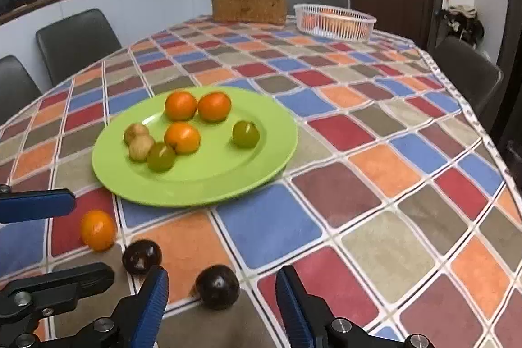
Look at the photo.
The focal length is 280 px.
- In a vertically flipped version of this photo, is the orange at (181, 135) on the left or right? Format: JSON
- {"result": "left"}
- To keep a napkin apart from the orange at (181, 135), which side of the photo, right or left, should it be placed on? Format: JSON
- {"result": "right"}
